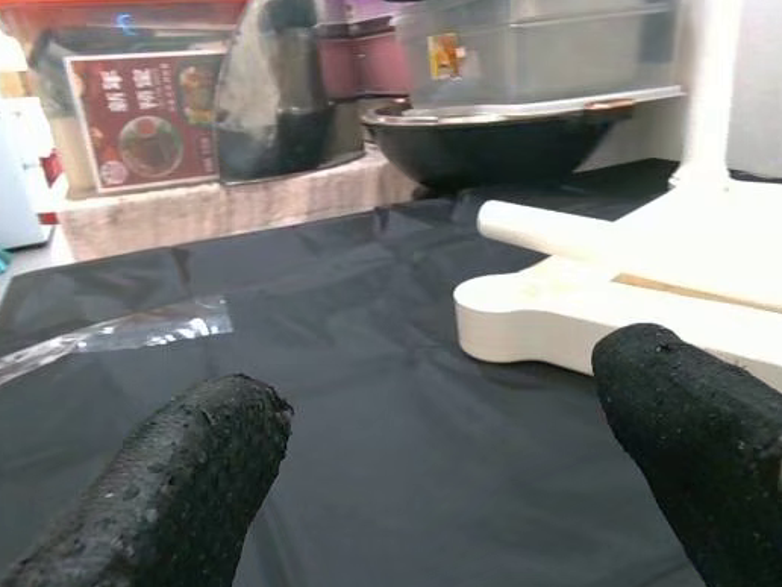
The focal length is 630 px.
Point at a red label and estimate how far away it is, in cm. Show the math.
Position in the image: (146, 106)
Edges: (144, 54), (151, 185)
Apparent span = √((151 − 144)² + (185 − 54)²) = 131 px
Actual span ≈ 18.5 cm
Distance from the camera = focal length × actual span / apparent span = 630 × 18.5 / 131 = 89.0 cm
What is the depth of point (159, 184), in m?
0.963
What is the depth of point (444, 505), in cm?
25.1
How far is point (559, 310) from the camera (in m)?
0.348
